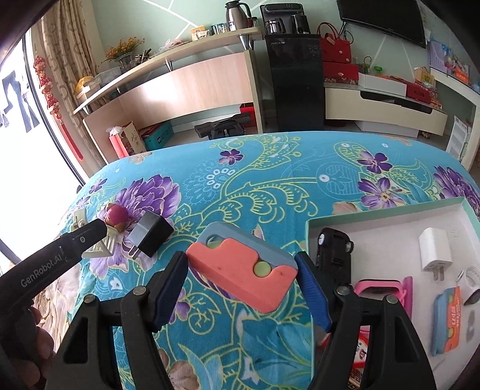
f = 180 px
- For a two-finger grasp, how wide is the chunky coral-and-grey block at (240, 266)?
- Around 4.0 centimeters
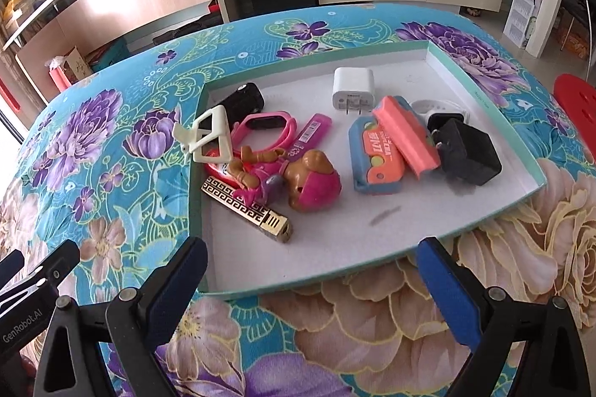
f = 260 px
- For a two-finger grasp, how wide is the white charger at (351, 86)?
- Around 4.1 centimeters
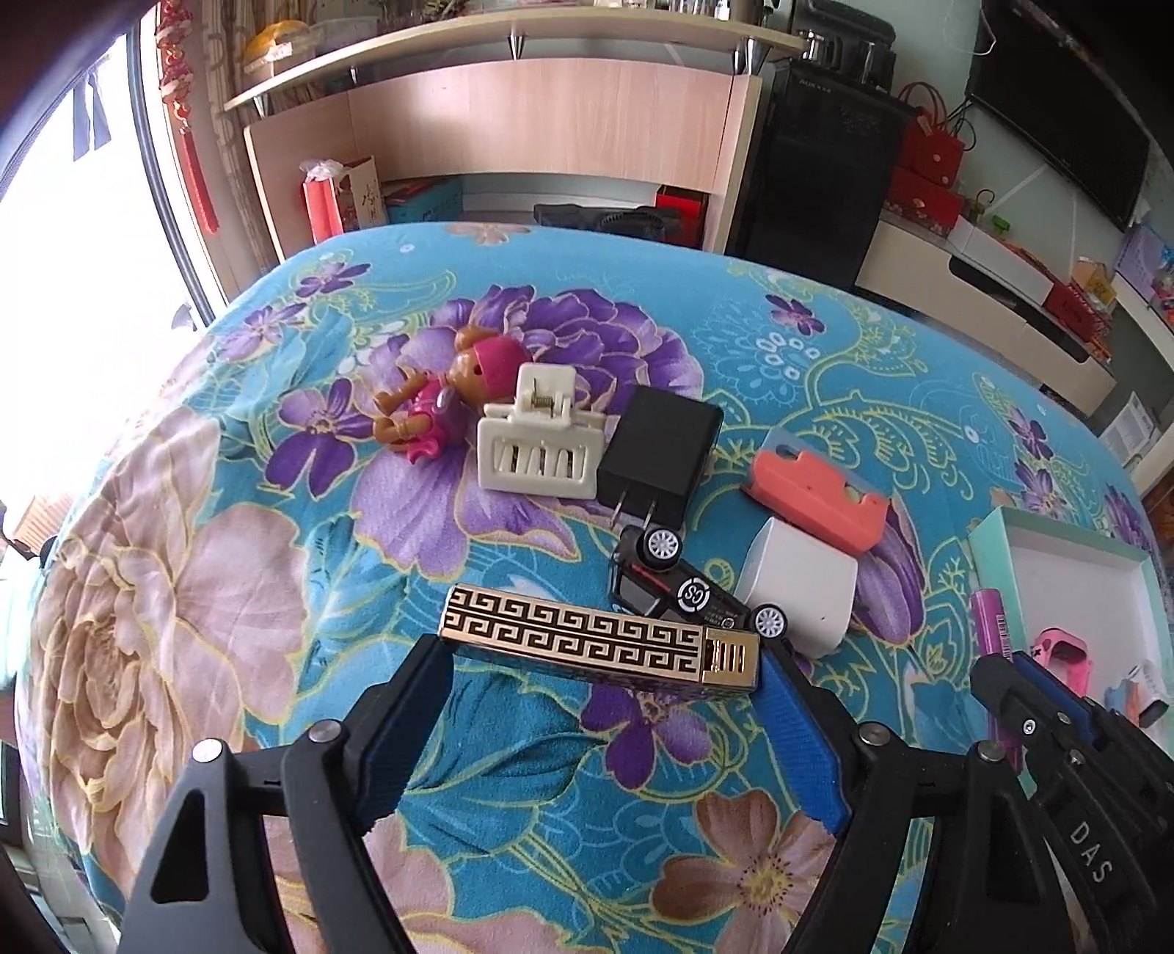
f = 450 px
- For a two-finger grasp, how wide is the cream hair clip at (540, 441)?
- Around 5.0 centimeters
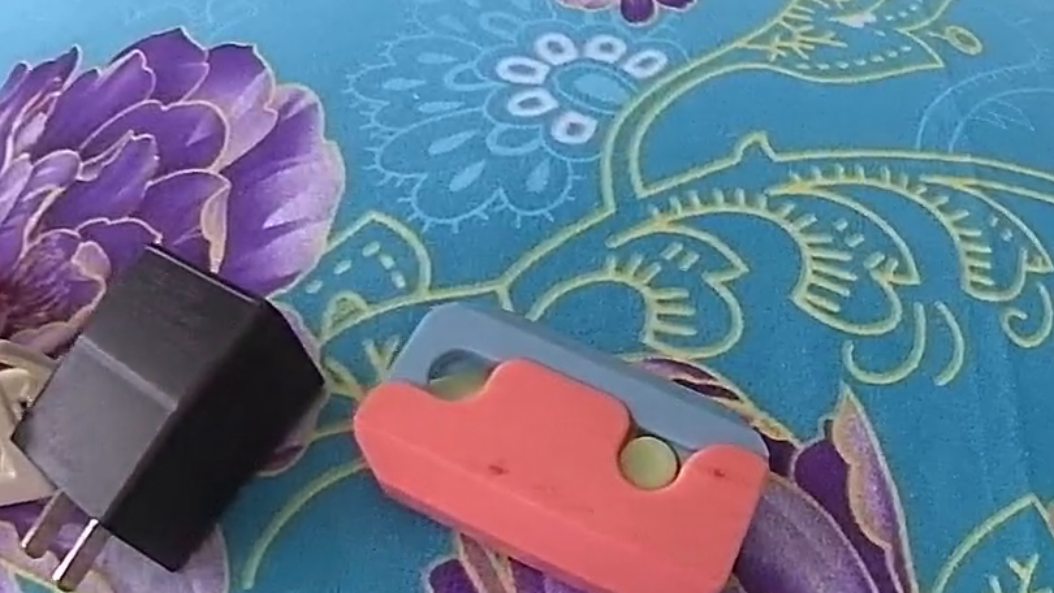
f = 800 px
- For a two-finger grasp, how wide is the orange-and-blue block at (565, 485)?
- Around 4.0 centimeters
